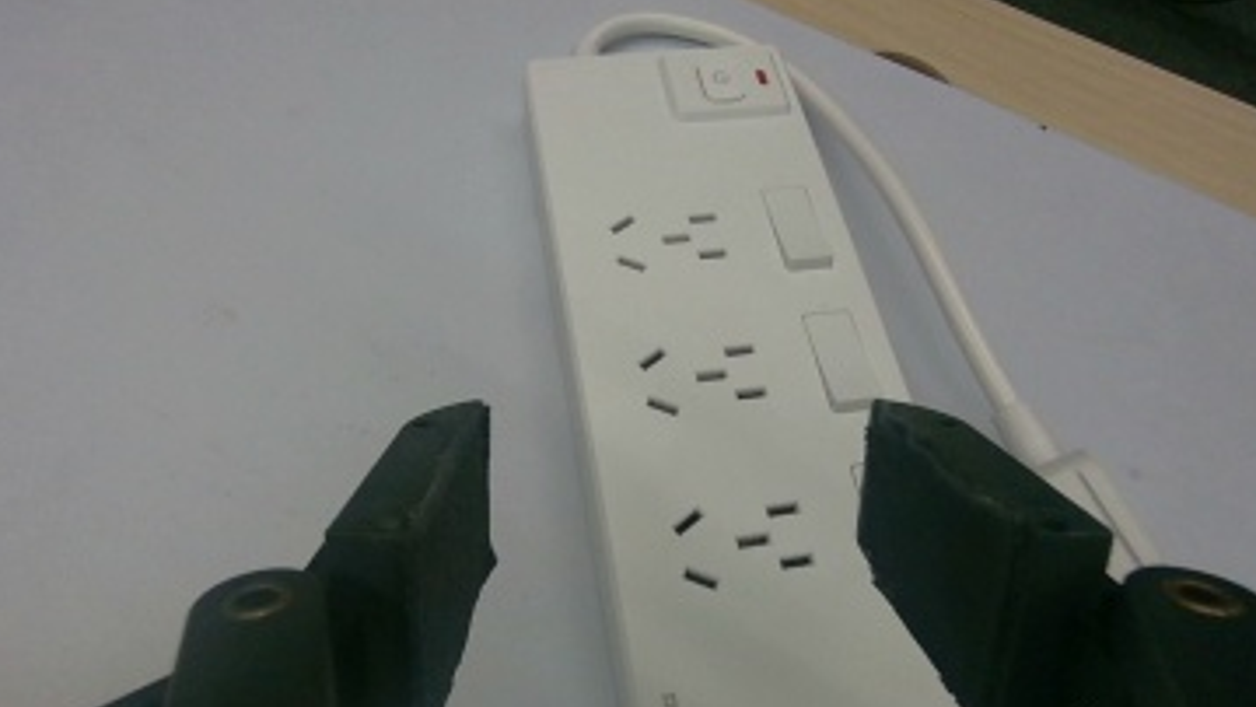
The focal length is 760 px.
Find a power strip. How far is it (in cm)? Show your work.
Position in the image: (729, 351)
Opposite edges: (583, 430), (900, 374)
Size in the image = √((900 − 583)² + (430 − 374)²) = 322 px
Actual size ≈ 8.3 cm
Distance = focal length × actual size ÷ size in the image = 760 × 8.3 ÷ 322 = 19.6 cm
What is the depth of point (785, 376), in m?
0.195
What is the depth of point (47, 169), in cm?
24.2
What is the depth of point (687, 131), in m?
0.229
